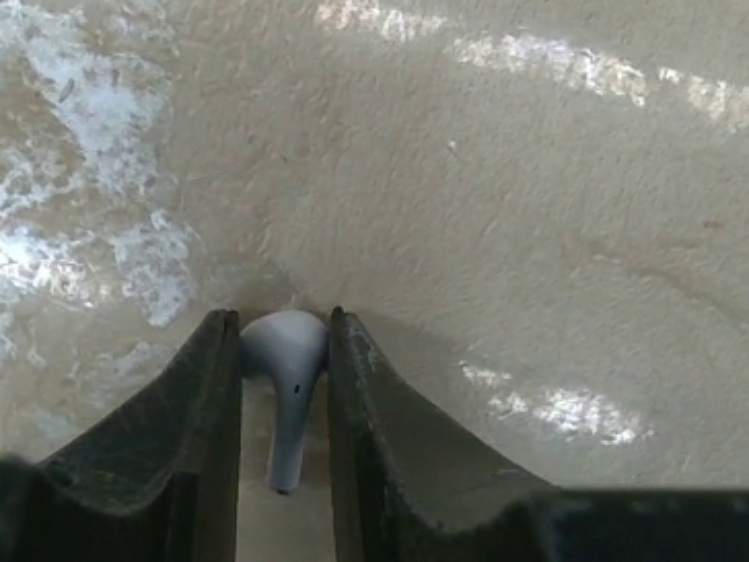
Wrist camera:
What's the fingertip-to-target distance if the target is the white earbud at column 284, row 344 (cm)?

Something like 0.4 centimetres.

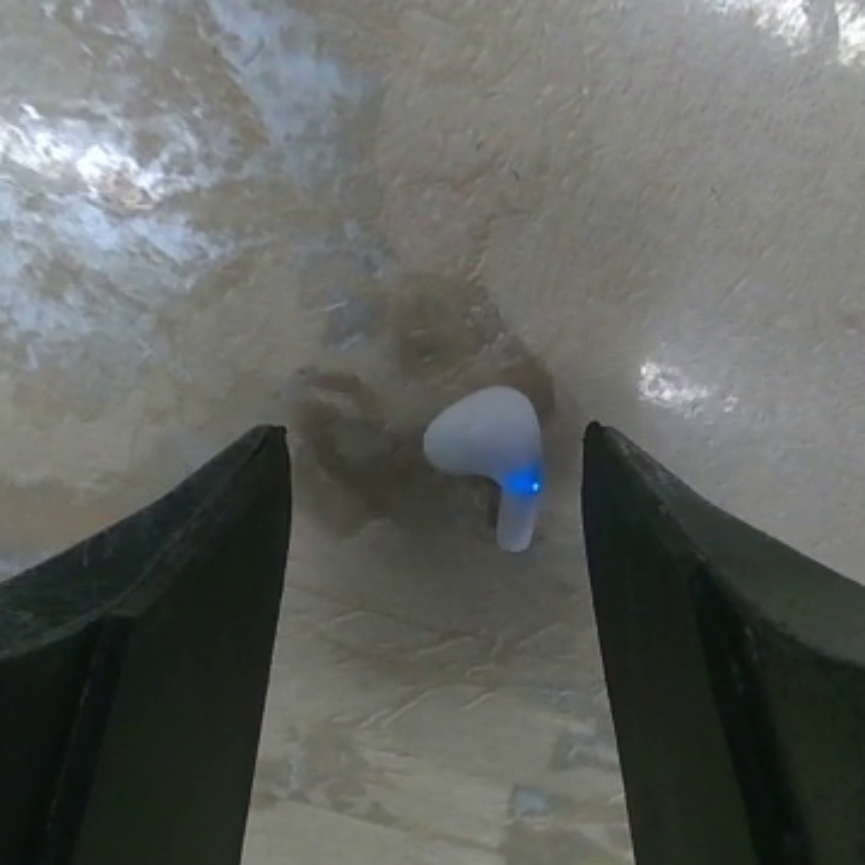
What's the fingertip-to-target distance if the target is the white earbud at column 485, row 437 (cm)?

Something like 1.3 centimetres.

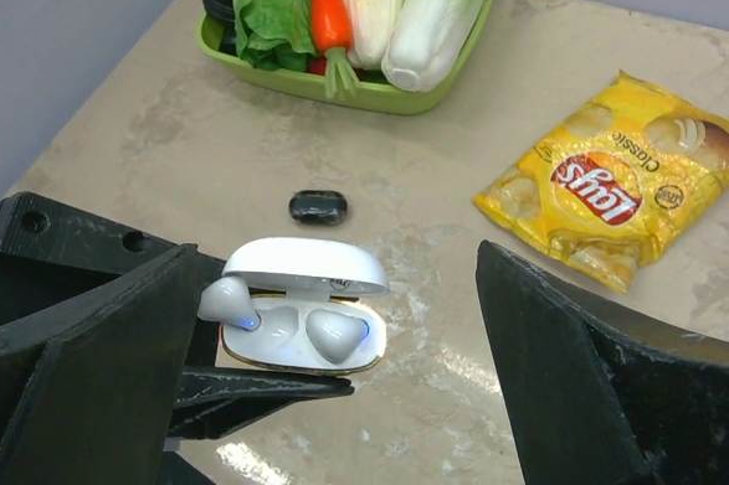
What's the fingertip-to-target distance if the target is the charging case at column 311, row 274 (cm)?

Something like 1.0 centimetres.

